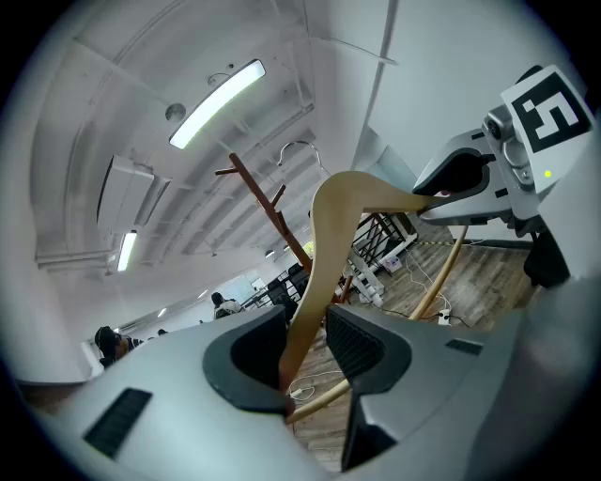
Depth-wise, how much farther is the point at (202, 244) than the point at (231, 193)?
0.79m

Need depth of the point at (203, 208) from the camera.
2.69m

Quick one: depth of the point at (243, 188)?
3.27m

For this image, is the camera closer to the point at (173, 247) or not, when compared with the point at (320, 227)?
No

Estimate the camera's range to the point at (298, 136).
2.84m

